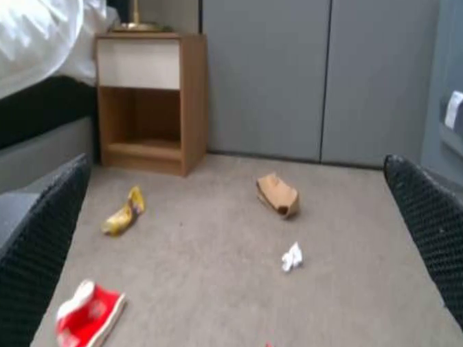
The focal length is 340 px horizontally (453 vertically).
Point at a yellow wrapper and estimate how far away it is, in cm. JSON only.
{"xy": [133, 209], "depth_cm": 107.3}
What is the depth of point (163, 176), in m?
1.38
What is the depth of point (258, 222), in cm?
102.1
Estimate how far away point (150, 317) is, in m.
0.68
